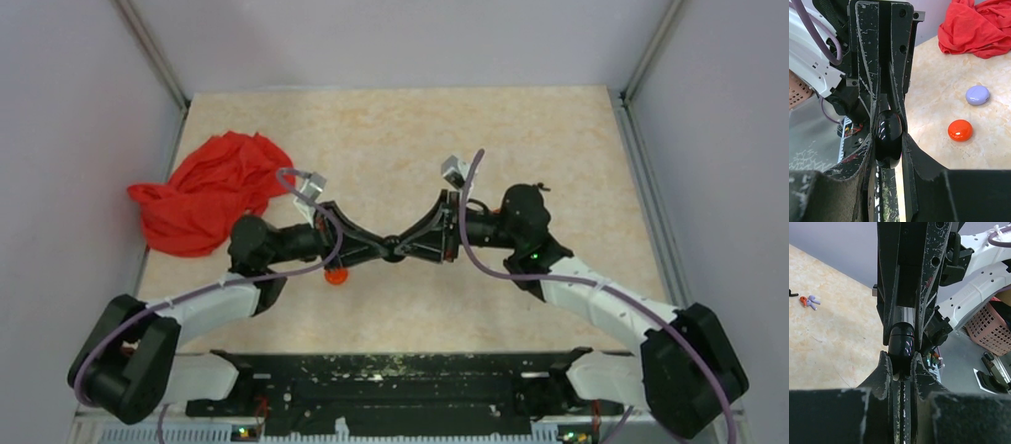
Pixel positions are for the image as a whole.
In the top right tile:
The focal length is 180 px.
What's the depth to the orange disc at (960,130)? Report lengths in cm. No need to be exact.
37 cm
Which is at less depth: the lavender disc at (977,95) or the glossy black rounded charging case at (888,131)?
the glossy black rounded charging case
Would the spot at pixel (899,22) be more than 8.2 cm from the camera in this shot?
yes
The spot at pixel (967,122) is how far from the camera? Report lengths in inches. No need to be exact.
15 in
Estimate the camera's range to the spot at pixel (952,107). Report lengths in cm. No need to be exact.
44 cm
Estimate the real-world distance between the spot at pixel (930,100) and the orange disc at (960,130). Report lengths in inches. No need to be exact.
6 in
